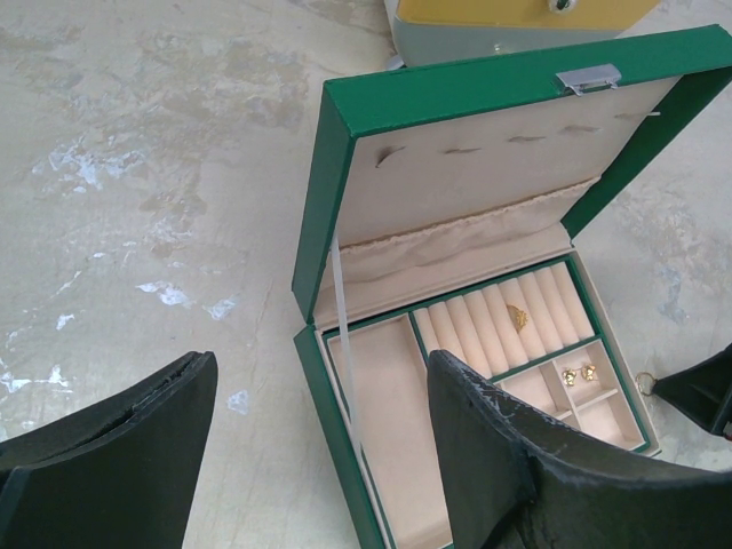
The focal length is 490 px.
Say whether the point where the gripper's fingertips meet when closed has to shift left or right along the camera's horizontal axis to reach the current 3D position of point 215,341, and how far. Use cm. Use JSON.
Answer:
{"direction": "left", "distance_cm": 9.6}

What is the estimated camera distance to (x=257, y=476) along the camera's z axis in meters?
0.339

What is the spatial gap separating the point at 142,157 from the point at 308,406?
0.230 m

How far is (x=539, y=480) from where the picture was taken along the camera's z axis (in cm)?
6.8

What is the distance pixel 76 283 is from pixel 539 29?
1.311ft

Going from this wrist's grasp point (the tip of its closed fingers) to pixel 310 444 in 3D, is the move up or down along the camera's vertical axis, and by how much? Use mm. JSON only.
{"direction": "down", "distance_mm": 97}

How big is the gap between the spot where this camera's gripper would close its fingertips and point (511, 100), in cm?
13.0

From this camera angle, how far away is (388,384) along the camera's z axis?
0.341m

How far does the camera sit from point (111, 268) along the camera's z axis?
34.6 cm

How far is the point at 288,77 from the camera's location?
0.432 metres

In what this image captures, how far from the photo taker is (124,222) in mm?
357

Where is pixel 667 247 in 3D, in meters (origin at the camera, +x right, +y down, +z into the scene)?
(0.305, -0.027, 0.507)

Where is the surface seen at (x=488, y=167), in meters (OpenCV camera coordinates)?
(0.068, -0.059, 0.275)

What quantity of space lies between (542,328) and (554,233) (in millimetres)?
78

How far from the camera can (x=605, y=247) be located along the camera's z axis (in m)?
0.484

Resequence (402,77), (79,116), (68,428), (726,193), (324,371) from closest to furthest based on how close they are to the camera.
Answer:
(68,428), (402,77), (324,371), (79,116), (726,193)

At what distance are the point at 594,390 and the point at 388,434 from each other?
0.173m

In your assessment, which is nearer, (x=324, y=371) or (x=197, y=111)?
(x=324, y=371)

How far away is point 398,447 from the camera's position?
332 millimetres

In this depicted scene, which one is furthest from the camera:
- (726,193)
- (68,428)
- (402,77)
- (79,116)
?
(726,193)

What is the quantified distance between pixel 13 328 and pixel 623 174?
16.79 inches

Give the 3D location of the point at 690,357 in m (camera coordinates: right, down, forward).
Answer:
(0.311, 0.080, 0.479)

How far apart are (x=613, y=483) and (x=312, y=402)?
328 mm

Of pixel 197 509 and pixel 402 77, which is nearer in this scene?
pixel 402 77

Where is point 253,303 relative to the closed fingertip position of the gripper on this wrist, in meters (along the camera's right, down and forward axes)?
(-0.072, -0.004, 0.222)

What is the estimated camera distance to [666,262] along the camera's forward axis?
50.2 centimetres

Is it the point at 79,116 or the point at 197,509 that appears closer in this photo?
the point at 197,509
